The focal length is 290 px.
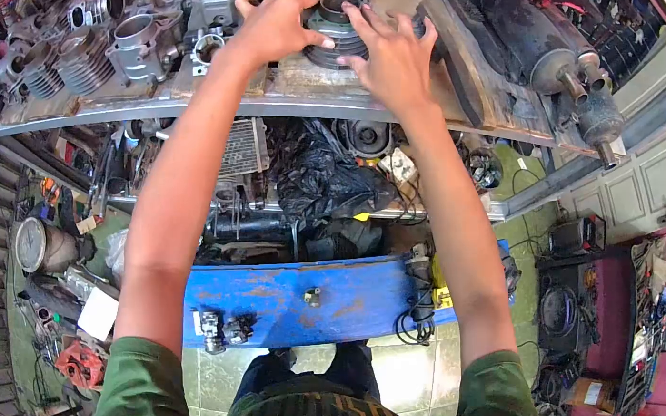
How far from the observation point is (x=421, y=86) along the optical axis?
319 mm

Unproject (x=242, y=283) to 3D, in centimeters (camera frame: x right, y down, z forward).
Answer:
(-27.9, 23.9, 87.2)

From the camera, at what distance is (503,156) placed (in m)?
1.68

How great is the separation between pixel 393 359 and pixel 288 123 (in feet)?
3.71

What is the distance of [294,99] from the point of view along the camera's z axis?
0.40 m

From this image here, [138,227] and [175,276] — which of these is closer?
[138,227]

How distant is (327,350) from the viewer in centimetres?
128.6

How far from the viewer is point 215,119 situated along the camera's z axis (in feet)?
0.88

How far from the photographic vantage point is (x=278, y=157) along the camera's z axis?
869mm

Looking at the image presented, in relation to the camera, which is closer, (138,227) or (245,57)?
(138,227)

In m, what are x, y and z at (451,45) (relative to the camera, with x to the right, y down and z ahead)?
(0.192, -0.248, 0.381)

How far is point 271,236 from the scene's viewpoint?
1287mm

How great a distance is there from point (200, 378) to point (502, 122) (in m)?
1.52

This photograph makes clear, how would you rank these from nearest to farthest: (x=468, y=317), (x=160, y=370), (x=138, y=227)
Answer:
(x=160, y=370), (x=138, y=227), (x=468, y=317)

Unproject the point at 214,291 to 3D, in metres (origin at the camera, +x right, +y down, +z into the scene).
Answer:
(-0.369, 0.269, 0.850)

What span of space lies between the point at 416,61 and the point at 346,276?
736mm

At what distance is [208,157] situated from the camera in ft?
0.90

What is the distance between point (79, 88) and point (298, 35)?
392 mm

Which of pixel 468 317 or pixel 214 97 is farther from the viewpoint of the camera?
pixel 468 317

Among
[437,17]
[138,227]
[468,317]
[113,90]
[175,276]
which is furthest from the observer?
[437,17]

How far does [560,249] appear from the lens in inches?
55.19

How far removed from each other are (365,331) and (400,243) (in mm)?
393

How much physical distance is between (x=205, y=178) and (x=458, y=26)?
1.828 ft
